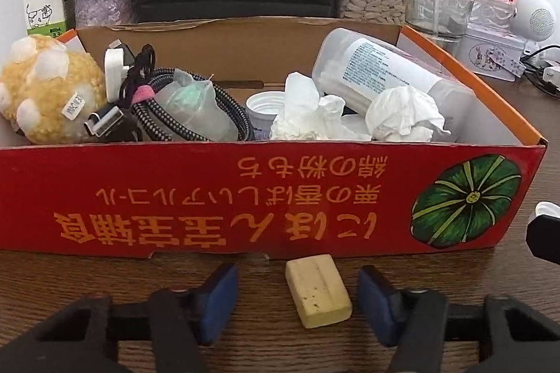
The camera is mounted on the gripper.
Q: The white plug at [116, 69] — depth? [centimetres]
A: ~16.6 centimetres
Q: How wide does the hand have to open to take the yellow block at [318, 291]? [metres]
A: ~0.023 metres
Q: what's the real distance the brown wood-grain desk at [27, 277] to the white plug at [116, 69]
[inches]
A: ~4.7 inches
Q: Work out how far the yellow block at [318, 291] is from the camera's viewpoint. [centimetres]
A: ~15.5 centimetres
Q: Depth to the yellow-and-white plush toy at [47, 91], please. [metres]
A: ~0.152 metres
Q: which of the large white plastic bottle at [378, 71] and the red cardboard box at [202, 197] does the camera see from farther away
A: the large white plastic bottle
